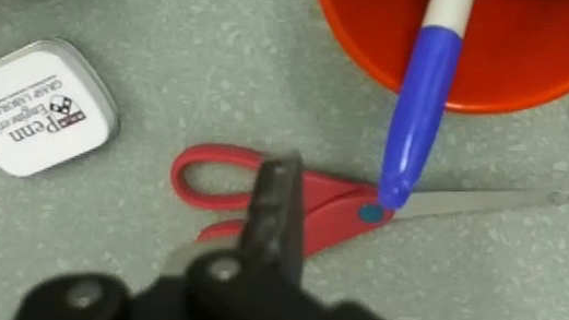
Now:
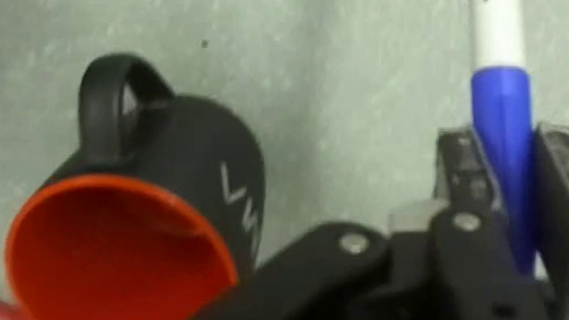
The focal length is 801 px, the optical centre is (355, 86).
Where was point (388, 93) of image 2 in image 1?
out of view
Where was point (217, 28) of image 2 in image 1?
out of view
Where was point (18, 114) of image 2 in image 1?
out of view
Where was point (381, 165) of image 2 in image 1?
out of view
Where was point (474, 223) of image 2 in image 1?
on the gripper
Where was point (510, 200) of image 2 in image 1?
on the gripper
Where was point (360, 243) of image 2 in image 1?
on the gripper
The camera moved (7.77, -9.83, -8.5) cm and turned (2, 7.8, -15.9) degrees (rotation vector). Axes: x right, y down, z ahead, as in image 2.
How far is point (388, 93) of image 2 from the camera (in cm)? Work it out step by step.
Same point in image 1: out of view, so can't triangulate
Estimated depth ≈ 34.8 cm
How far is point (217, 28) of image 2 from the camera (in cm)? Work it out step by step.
Same point in image 1: out of view, so can't triangulate
Estimated depth ≈ 34.3 cm
